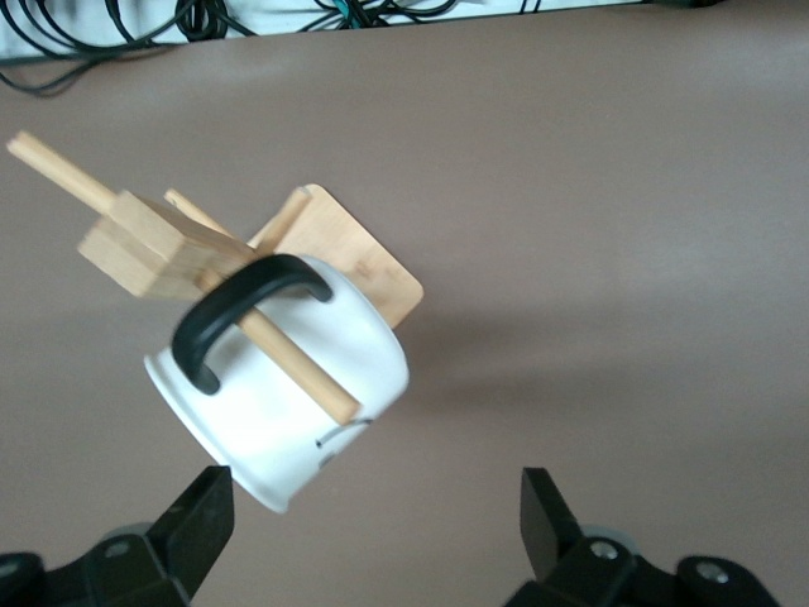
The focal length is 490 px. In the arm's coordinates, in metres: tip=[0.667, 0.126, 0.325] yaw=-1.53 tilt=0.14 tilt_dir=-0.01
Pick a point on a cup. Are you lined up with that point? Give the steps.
Cup: pixel (243, 407)
Where the gripper would land: (397, 388)
Offset right in the picture ≈ -0.056 m
Offset up in the picture ≈ 0.025 m (measured parallel to the ground, though from here the point appears below the landing spot)
Picture right, in the arm's axes = (cos(yaw), sin(yaw)) = (cos(-1.53), sin(-1.53)) = (0.041, -0.999)
Picture up, in the arm's axes = (-sin(yaw), cos(yaw)) = (0.999, 0.041)
Move = offset right × picture right + offset up × picture up = -0.056 × (0.041, -0.999) + 0.025 × (0.999, 0.041) = (0.023, 0.057) m
Target = tip + move = (0.667, 0.126) + (0.023, 0.057) = (0.690, 0.183) m
Length of the move = √(0.023² + 0.057²) = 0.061 m
Lined up (within 0.02 m)? 0.061 ≥ 0.02, so no
